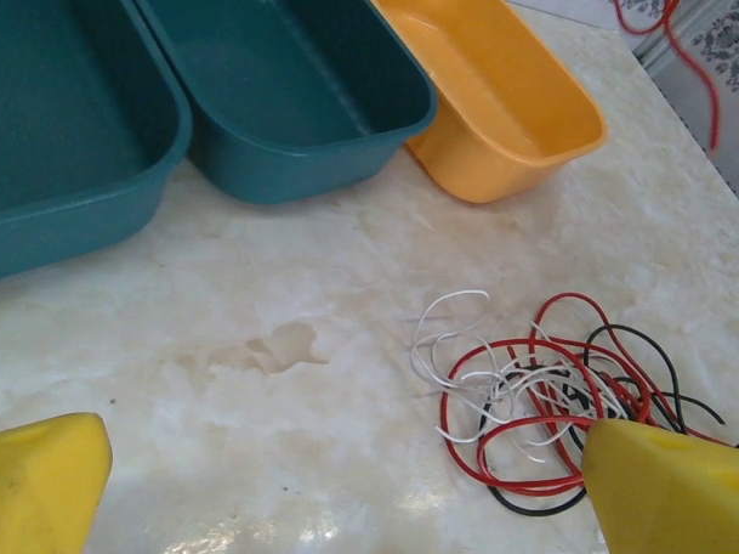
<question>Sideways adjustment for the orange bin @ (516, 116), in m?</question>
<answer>Approximately 0.158 metres right.</answer>
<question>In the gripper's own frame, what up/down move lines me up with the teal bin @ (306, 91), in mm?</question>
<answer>You'd move 32 millimetres up.</answer>
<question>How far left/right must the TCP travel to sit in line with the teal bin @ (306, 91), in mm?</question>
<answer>It comes to 31 millimetres left.</answer>
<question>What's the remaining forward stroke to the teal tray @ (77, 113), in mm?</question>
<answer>I'd say 216 millimetres.</answer>
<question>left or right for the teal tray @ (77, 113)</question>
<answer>Easy: left.</answer>
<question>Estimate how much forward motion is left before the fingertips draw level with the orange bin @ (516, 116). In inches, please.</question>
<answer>15.4 inches forward.</answer>
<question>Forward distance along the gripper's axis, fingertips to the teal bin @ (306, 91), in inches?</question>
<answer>Approximately 12.4 inches.</answer>
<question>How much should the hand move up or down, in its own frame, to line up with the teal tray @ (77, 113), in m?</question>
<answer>The gripper should go 0.031 metres up.</answer>
